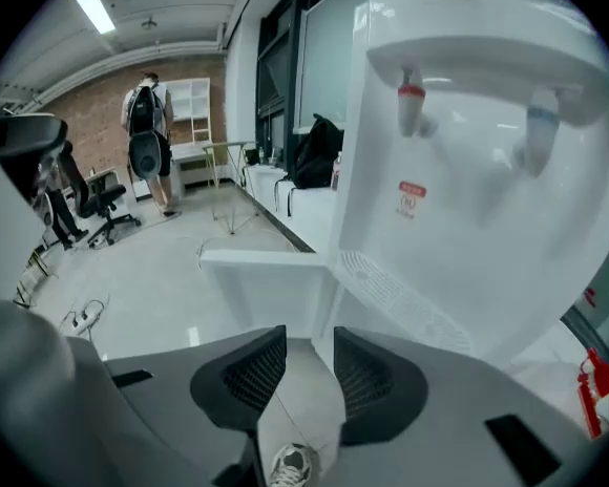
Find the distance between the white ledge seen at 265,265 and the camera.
about 0.322 metres

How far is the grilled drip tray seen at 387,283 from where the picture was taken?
about 0.209 metres

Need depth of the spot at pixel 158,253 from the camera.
about 0.928 metres

